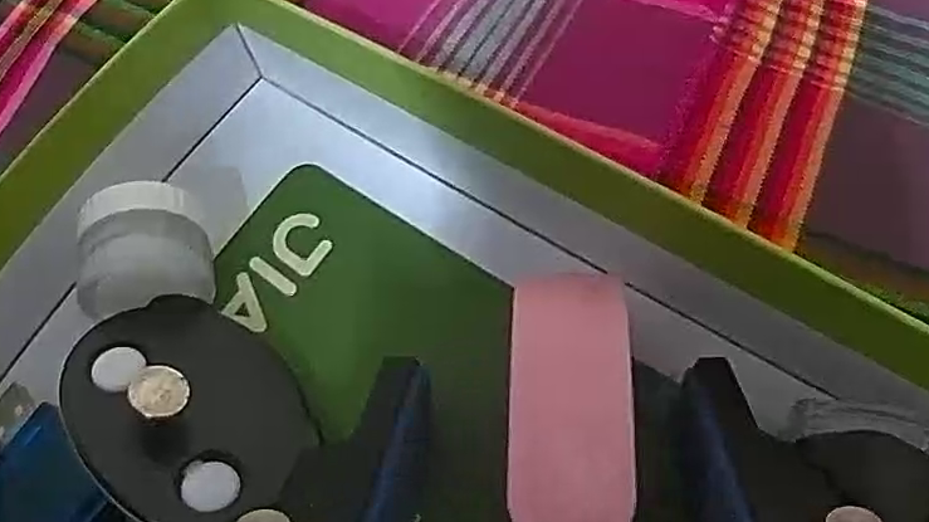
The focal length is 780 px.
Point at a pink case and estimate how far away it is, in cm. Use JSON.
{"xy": [571, 439], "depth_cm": 10.3}
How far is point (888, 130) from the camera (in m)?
0.158
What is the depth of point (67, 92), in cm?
17.6
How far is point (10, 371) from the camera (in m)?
0.133
